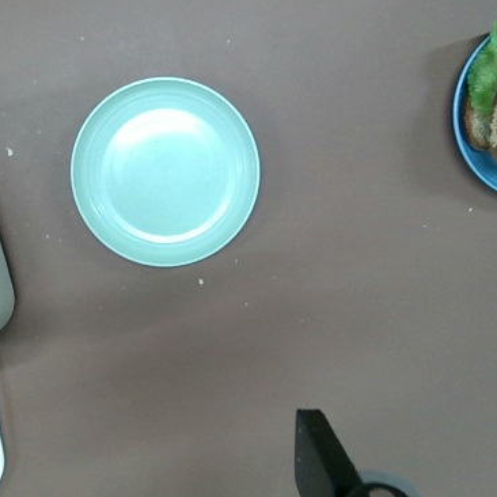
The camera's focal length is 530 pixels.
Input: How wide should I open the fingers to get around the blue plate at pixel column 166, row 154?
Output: 0.198 metres
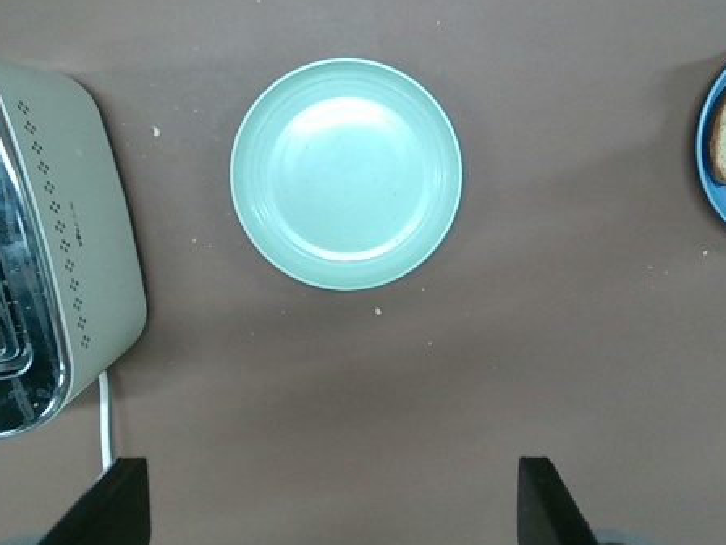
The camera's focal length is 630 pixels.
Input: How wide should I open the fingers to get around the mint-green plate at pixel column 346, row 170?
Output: 0.199 metres
